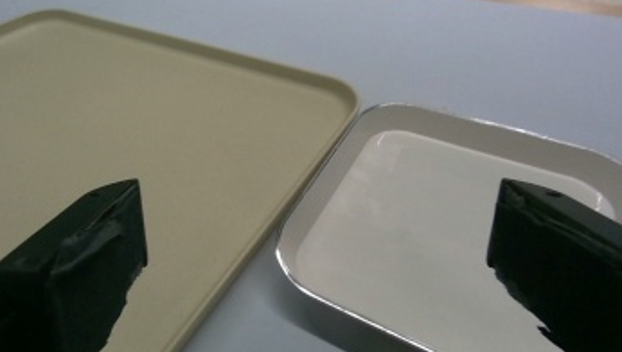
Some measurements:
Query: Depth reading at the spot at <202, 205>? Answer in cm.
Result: 21.5 cm
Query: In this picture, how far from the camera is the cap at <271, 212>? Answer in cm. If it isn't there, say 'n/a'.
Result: n/a
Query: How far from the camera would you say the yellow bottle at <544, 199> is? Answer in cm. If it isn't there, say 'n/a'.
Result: n/a
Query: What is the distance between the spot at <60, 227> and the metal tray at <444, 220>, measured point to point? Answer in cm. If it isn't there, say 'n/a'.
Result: 18.6 cm
